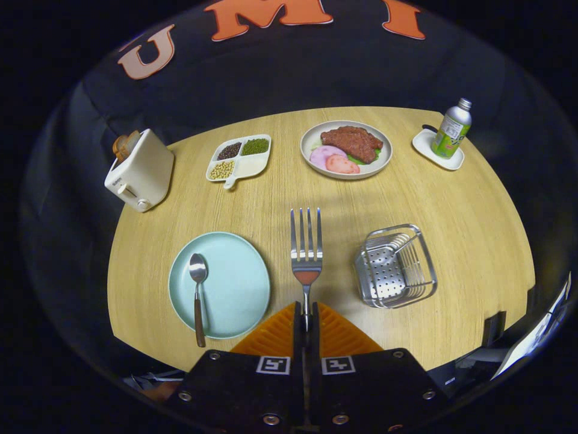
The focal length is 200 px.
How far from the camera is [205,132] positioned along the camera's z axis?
0.65 m

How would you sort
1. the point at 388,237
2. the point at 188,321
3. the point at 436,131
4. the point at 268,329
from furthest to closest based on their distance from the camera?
the point at 436,131 → the point at 188,321 → the point at 388,237 → the point at 268,329

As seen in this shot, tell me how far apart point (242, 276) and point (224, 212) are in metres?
0.17

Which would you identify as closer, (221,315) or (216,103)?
(221,315)

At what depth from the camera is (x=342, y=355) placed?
6.9 cm

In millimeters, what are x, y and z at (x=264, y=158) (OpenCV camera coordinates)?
(-60, -158, 450)

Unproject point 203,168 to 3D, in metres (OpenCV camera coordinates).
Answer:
(-0.247, -0.159, 0.513)

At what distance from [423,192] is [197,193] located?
51.9cm

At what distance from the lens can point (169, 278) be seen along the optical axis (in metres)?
0.31

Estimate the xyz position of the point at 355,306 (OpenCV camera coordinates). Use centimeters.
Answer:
(9.9, 15.7, 26.0)

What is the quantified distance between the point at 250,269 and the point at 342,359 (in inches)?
10.82

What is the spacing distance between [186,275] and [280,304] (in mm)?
197

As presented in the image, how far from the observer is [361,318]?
0.25 m

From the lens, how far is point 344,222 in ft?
1.11

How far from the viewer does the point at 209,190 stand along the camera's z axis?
45.8cm

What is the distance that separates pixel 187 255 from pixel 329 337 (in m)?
0.34

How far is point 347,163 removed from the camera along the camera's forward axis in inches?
15.23

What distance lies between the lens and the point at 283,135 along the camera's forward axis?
0.51m

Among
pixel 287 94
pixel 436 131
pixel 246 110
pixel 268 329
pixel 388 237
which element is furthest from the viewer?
pixel 246 110

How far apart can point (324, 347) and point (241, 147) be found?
529 mm

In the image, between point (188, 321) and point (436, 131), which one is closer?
point (188, 321)

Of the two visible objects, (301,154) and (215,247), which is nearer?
(215,247)

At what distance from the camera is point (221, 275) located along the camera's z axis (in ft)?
1.08
